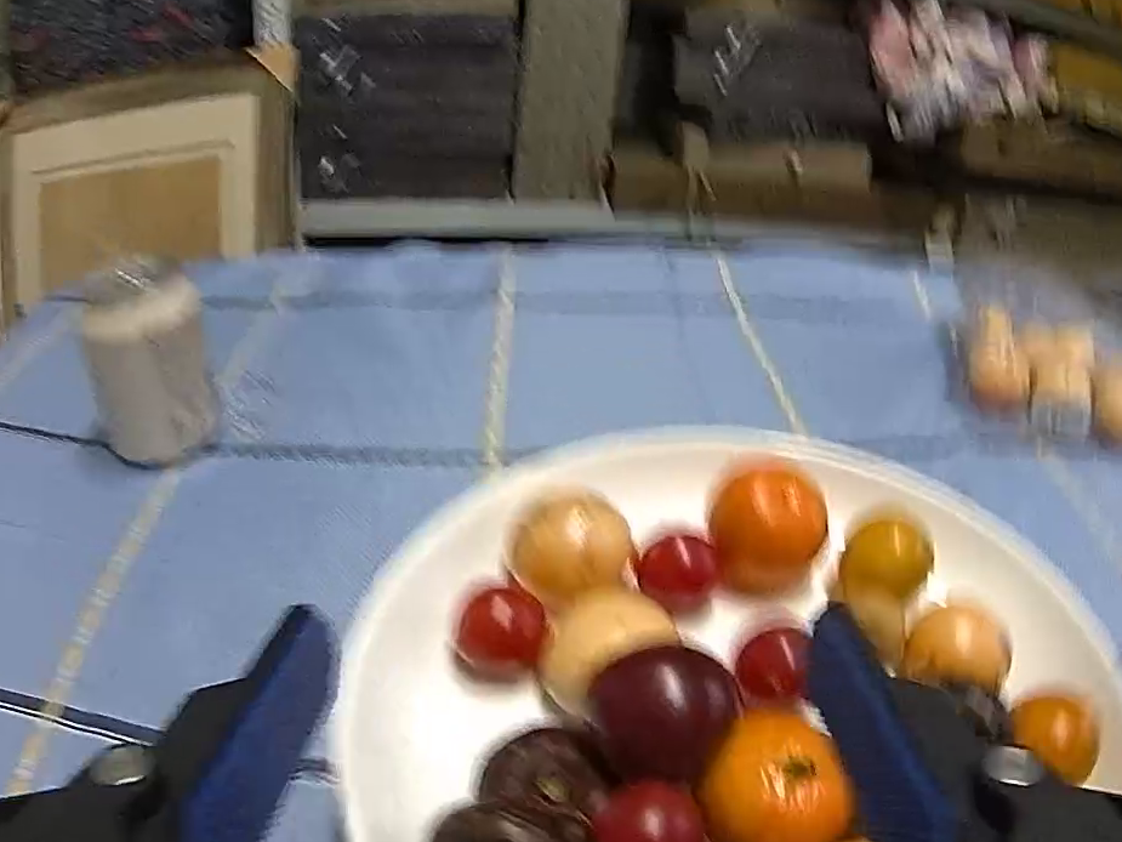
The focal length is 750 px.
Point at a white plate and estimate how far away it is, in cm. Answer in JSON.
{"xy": [422, 716], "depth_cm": 21.2}
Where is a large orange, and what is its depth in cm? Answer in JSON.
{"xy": [773, 792], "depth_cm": 16.6}
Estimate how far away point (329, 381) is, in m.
0.399
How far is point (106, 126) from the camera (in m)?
1.038
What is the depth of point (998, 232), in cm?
120.3
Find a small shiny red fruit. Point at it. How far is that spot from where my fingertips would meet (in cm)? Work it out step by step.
Where the fingertips would meet: at (570, 610), depth: about 13.1 cm
Small shiny red fruit: at (503, 623), depth: about 22.5 cm
Ahead = object depth - fingertip depth = 22.5 - 13.1 = 9.4 cm
Right of the fingertips: about -2.1 cm
Down from the fingertips: about 2.9 cm
Total distance = sqrt(ahead^2 + right^2 + down^2) = sqrt(9.4^2 + (-2.1)^2 + 2.9^2) = 10.1 cm
